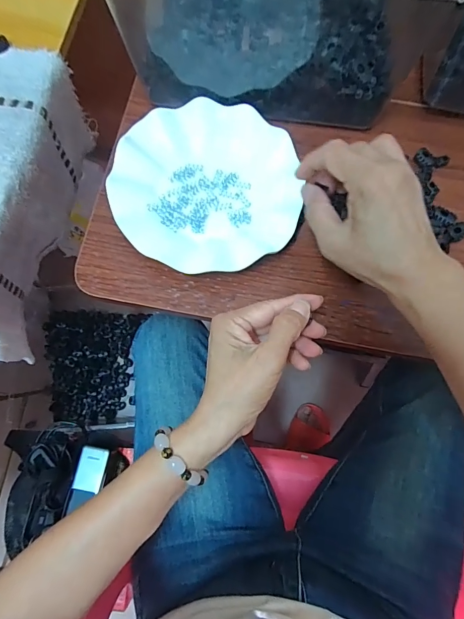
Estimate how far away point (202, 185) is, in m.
0.348
